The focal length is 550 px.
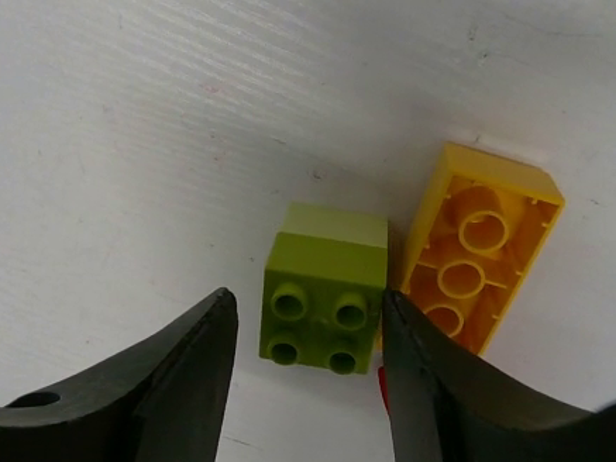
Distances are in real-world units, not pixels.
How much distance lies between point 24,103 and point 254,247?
0.08 m

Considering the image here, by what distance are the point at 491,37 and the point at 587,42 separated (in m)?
0.03

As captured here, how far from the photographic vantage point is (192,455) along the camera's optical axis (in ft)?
0.34

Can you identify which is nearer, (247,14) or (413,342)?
(413,342)

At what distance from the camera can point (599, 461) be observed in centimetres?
3.6

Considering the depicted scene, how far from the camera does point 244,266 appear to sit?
19.0 centimetres

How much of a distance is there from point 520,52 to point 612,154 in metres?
0.04

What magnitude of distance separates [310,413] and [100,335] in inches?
3.44

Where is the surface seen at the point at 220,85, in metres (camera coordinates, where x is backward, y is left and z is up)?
(-0.159, 0.025, 0.042)

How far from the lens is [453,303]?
0.16 meters

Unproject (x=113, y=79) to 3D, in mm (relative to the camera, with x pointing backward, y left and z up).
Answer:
(-163, 56, 44)

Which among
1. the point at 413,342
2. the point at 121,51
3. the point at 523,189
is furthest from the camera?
the point at 121,51

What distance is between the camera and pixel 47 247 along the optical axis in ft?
0.65

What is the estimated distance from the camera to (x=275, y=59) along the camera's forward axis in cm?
15.4

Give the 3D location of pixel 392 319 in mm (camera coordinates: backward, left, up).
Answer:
(-122, -19, -20)

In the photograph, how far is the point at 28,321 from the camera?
216mm

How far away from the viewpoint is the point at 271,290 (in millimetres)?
144

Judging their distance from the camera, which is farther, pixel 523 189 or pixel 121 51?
pixel 121 51

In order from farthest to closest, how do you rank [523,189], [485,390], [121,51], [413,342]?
[121,51], [523,189], [413,342], [485,390]

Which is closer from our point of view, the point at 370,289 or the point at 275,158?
the point at 370,289

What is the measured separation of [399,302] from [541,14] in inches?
3.23

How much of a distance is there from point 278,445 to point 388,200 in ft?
0.41

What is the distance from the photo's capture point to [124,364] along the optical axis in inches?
3.67
